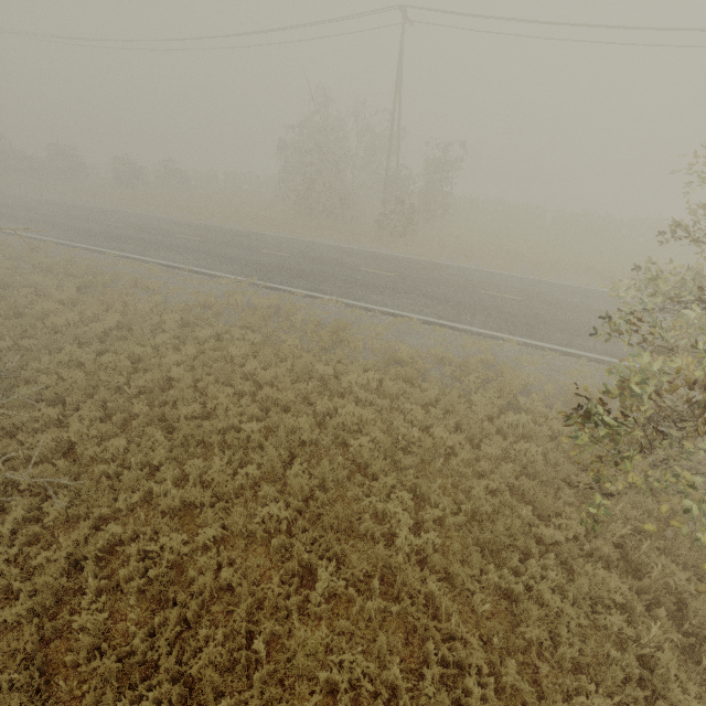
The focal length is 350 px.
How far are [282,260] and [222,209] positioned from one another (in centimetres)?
1376

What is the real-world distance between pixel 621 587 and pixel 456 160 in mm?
26579

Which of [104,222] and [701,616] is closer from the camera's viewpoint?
[701,616]

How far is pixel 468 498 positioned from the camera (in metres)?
7.39

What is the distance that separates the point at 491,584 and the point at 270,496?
4.23 m

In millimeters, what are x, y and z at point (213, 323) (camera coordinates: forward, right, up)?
(12836, -5074, 1063)

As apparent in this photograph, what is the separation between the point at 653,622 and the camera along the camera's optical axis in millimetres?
5602

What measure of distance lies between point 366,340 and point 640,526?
8477 millimetres

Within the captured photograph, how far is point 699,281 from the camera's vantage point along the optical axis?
26.8 feet

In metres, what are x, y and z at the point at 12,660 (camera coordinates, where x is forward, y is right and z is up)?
(4.98, -4.81, -4.34)

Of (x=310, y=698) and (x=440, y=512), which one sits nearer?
(x=310, y=698)

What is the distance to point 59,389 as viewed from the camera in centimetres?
898

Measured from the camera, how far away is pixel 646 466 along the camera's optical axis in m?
5.10

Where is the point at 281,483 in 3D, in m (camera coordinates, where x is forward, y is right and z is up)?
(7.24, -1.46, -2.68)

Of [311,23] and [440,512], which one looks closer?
[440,512]

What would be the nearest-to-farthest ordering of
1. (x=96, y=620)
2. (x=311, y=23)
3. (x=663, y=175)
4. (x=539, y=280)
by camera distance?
(x=96, y=620), (x=539, y=280), (x=311, y=23), (x=663, y=175)

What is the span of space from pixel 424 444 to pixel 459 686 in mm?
4094

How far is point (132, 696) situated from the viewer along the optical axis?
4.57m

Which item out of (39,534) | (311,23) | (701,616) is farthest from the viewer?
(311,23)

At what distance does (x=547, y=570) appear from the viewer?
236 inches

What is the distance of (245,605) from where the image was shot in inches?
210
